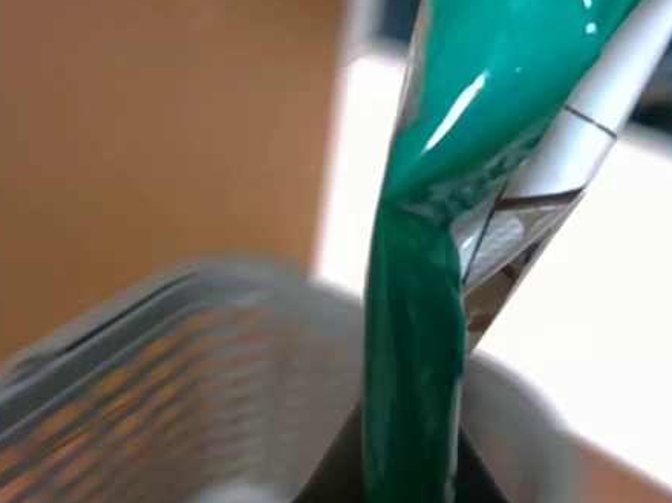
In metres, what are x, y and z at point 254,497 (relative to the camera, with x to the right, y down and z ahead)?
(-0.077, 0.238, 0.494)

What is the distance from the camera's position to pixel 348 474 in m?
0.064

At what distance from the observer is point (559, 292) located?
55.7cm

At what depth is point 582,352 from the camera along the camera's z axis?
0.571 meters

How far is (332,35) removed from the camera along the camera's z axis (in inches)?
23.90

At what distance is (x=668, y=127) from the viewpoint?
47.9 centimetres

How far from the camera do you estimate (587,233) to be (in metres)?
0.515

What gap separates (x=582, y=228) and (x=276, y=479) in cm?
40.8

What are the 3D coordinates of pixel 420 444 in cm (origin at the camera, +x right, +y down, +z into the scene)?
(1.2, 2.7, 7.0)

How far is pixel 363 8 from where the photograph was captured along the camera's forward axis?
0.619m

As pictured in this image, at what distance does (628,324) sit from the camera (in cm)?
52.5

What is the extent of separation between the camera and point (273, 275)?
0.369m

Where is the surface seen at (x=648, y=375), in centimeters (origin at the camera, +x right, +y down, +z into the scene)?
(36.0, 14.4, 53.3)

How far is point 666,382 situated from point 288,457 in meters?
0.424

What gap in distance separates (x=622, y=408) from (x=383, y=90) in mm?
499

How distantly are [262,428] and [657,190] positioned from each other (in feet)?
1.453

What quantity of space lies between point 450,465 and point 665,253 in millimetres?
525
